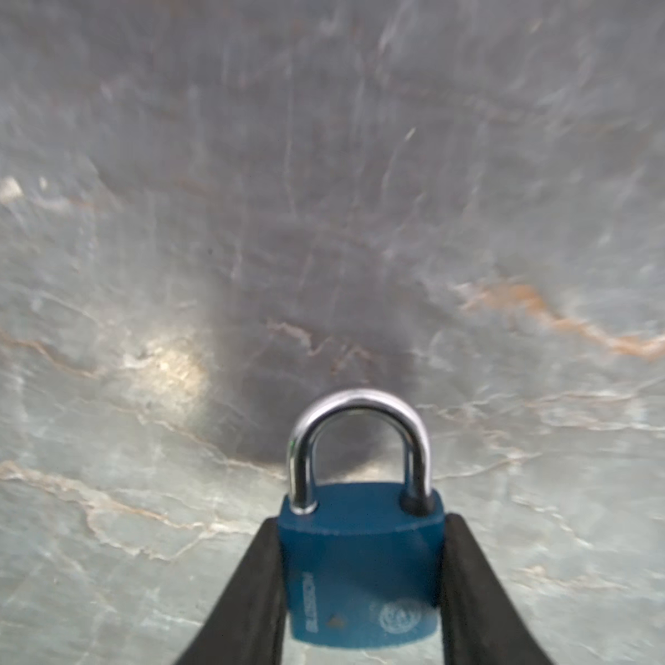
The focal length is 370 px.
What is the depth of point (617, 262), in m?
0.116
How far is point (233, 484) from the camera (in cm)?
11.3
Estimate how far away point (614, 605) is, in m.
0.164
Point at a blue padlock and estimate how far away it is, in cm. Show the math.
Position in the image: (360, 534)
Endpoints: (278, 518), (444, 518)
Size in the image = 444 - 278 = 166 px
Physical size: about 3.7 cm
Depth = focal length * physical size / size in the image = 370 * 3.7 / 166 = 8.2 cm
